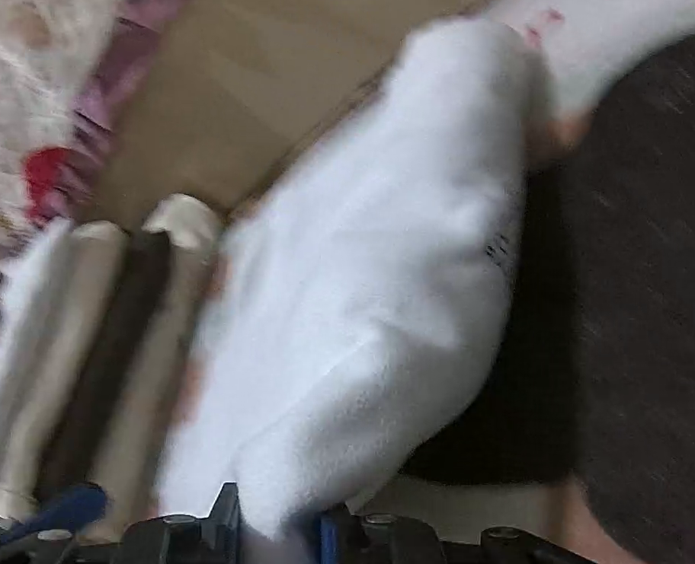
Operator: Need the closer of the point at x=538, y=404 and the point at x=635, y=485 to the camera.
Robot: The point at x=635, y=485.
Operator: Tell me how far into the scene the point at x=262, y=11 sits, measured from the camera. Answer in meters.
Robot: 0.431m.
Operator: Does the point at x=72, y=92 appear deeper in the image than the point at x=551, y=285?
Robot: Yes.
